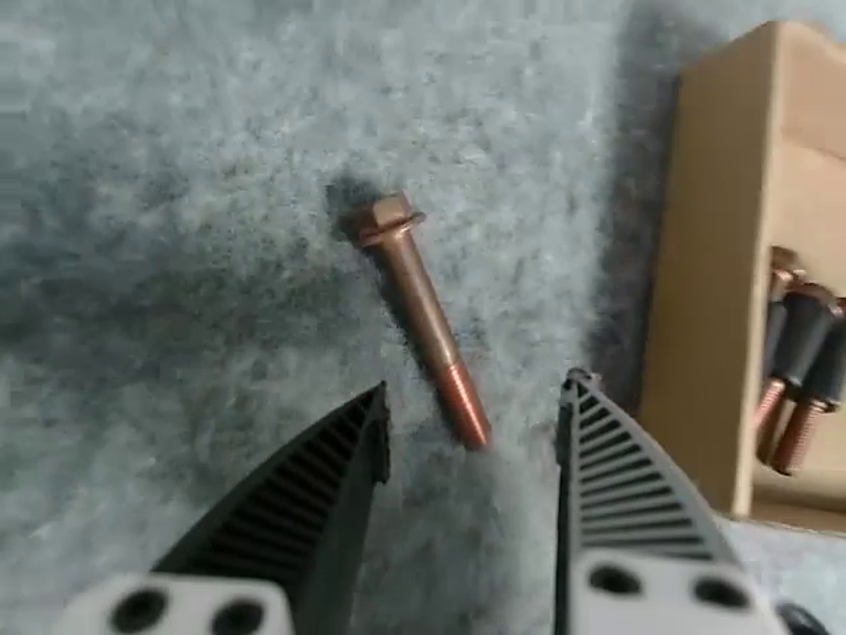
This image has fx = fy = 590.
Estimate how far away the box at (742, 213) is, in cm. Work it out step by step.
Physical size: about 14.8 cm
Edges: (742, 37), (742, 516)
Apparent size = 516 - 37 = 479 px
Depth = focal length * physical size / apparent size = 590 * 14.8 / 479 = 18.2 cm
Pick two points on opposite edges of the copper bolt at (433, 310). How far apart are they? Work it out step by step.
Physical size: about 6.0 cm
Edges: (377, 203), (477, 392)
Apparent size = sqrt((477 - 377)^2 + (392 - 203)^2) = 214 px
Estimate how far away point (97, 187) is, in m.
0.132
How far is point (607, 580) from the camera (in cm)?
7.1
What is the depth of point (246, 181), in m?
0.147
